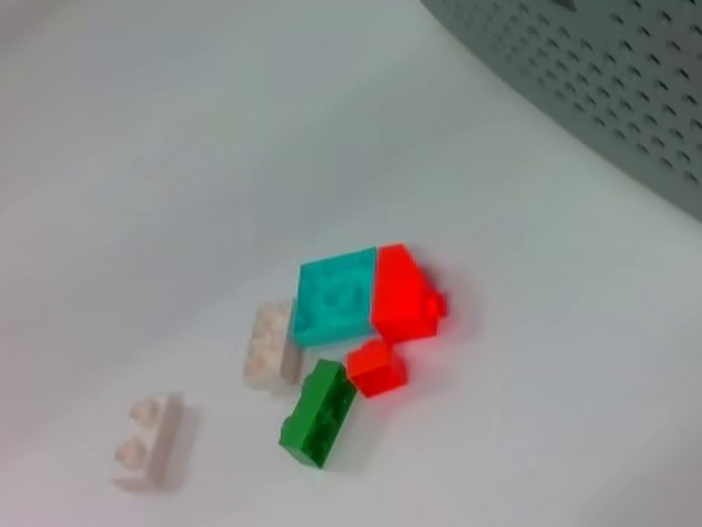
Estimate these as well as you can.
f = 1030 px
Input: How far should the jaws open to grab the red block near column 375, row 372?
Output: The physical width of the red block near column 375, row 372 comes out to 17mm.
